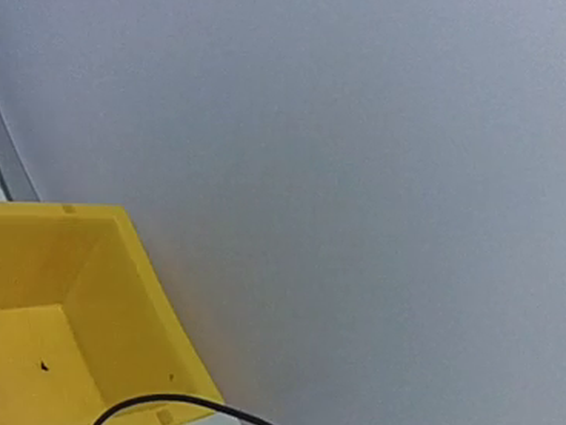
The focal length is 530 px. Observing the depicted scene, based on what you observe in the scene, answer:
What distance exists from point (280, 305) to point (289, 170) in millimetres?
63

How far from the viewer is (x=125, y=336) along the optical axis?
0.255 m

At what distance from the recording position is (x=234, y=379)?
26.1cm

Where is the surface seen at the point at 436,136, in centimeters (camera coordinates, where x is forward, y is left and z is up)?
(20.2, -6.0, 3.0)

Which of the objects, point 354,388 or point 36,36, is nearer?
point 354,388

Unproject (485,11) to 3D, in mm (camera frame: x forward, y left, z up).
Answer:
(189, -78, 80)

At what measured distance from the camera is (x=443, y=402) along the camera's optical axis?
20.1 cm

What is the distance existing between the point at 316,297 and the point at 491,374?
0.274 feet

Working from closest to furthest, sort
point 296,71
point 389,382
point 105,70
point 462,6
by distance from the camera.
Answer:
point 462,6 → point 389,382 → point 296,71 → point 105,70

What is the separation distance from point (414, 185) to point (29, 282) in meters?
0.201

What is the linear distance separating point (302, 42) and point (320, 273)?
10.4 cm

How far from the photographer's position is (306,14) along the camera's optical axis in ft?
0.763

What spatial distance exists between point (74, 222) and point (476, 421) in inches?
8.02

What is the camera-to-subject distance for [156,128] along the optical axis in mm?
286

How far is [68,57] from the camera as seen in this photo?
0.336 m

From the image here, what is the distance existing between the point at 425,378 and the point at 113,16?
0.273 m

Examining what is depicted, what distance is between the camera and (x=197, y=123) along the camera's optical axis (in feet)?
0.885

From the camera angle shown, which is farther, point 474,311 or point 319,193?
point 319,193

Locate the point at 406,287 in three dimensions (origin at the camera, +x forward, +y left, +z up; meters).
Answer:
(0.210, -0.050, -0.030)

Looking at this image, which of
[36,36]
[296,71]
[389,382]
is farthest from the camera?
[36,36]

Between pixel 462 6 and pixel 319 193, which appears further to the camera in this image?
pixel 319 193

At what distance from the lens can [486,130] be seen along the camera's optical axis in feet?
0.626

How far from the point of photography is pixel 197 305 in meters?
0.272
